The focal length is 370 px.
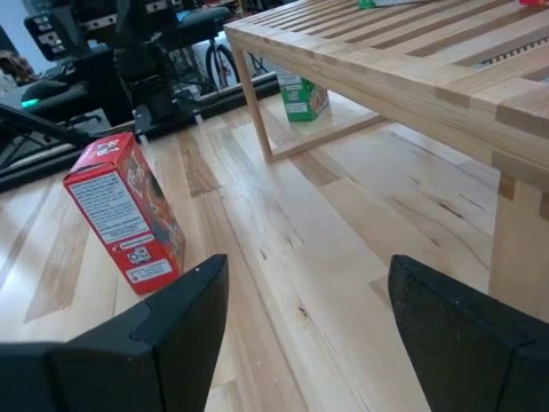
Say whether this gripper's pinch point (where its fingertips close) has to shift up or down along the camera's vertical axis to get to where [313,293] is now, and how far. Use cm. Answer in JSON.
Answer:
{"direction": "down", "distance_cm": 4.8}

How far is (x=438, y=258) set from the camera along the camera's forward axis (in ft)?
0.930

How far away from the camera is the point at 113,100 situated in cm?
98.7

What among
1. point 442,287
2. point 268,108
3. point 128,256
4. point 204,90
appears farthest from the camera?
point 204,90

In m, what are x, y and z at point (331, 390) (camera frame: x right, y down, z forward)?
(0.034, 0.110, 0.217)

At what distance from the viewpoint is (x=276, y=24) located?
0.330 meters

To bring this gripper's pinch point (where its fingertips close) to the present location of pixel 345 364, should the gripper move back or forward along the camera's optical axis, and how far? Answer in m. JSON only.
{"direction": "forward", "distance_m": 0.121}

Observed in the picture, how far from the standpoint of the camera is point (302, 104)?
0.555 metres

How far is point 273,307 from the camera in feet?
0.932

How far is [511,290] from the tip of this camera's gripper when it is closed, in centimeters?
7.4

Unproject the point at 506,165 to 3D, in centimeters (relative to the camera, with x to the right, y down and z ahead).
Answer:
(6.7, -1.2, 10.6)

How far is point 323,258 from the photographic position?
315 mm

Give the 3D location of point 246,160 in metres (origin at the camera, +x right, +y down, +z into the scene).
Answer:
(-0.038, -0.061, 0.508)

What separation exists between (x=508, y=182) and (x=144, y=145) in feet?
2.081

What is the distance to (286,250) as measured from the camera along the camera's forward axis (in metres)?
0.335

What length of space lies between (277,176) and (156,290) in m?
0.199

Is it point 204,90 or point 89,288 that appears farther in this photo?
point 204,90

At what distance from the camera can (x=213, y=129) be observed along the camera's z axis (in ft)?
2.086

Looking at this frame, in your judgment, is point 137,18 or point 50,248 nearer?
point 50,248

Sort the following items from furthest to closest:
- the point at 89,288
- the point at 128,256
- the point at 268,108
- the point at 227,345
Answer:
the point at 268,108
the point at 89,288
the point at 128,256
the point at 227,345

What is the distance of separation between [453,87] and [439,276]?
0.065 metres

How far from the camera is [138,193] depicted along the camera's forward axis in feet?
0.924

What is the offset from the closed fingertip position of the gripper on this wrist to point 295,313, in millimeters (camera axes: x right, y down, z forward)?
(4, 59, 165)

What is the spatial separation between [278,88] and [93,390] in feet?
2.387

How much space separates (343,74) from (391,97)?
40 millimetres

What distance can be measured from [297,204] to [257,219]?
0.045m

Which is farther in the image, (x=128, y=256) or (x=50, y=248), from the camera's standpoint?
(x=50, y=248)
